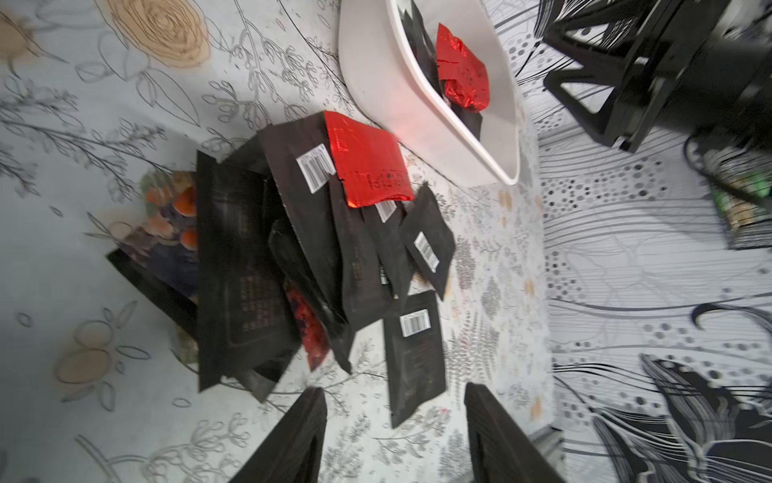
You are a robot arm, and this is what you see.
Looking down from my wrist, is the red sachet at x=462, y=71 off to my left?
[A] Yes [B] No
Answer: B
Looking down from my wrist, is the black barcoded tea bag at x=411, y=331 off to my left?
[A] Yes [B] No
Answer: B
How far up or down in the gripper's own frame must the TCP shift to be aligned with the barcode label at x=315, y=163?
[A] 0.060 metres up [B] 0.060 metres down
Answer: A
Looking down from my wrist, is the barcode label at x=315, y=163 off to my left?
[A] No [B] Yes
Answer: B
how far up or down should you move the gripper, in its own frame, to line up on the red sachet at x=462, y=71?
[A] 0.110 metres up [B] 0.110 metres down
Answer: A
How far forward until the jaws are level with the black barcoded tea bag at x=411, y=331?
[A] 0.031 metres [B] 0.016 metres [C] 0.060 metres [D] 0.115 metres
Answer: D
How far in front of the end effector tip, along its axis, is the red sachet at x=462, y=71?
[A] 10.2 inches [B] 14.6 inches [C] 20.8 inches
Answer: A
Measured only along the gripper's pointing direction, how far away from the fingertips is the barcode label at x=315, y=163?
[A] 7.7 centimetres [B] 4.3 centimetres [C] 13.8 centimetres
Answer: A
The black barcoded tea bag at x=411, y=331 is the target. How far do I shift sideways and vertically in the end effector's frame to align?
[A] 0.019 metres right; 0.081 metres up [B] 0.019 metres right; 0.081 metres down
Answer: B
